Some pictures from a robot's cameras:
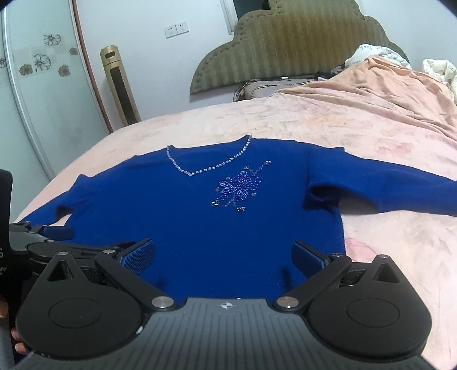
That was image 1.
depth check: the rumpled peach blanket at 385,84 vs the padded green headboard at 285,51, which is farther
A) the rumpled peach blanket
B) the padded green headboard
B

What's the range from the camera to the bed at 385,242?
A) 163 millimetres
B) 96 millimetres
A

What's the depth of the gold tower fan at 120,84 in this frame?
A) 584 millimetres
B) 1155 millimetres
B

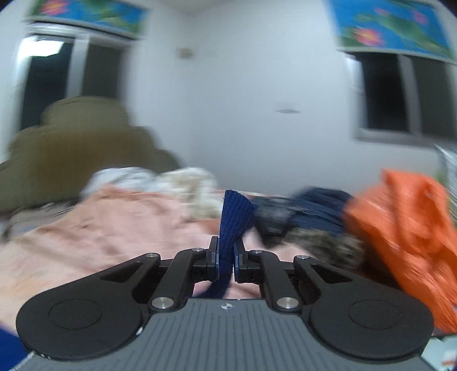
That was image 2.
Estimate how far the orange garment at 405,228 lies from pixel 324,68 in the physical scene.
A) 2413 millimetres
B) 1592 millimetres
B

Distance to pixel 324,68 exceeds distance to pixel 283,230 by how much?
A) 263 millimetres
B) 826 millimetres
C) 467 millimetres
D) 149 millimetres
B

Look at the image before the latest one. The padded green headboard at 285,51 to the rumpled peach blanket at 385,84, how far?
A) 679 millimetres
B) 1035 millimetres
B

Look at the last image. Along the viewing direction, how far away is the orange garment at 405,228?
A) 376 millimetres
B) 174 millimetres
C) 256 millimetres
C

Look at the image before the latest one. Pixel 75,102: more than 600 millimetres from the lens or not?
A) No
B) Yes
B

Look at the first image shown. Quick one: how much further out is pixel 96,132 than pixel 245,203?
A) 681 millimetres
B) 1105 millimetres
B

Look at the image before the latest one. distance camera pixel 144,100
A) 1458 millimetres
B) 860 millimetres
A

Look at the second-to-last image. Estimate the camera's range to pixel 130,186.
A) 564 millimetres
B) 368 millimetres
B

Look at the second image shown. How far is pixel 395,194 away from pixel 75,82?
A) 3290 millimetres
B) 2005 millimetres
B

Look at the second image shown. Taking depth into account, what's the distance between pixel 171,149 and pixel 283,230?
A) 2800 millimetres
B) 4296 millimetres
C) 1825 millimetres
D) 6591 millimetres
C

